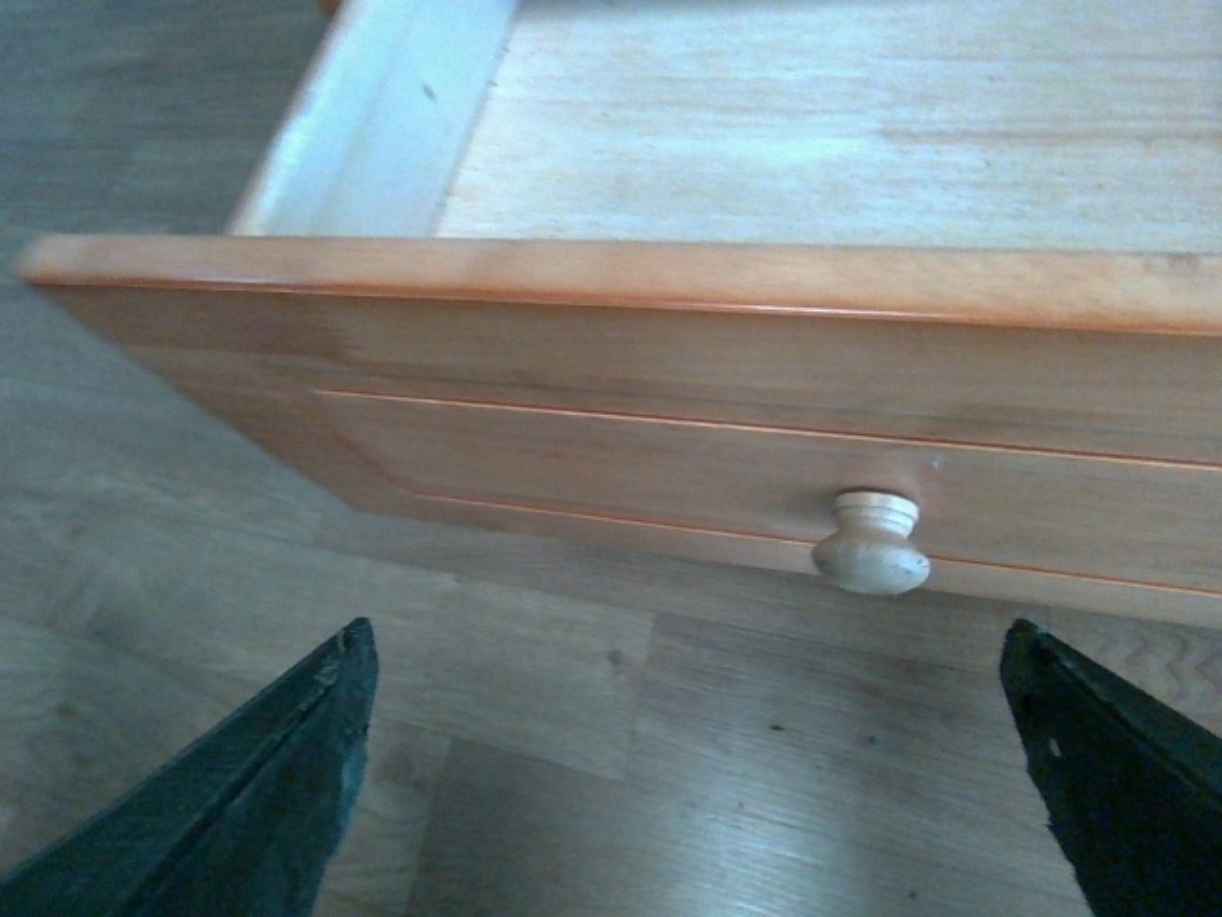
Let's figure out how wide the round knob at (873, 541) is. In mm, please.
20 mm

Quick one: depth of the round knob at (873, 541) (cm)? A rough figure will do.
16 cm

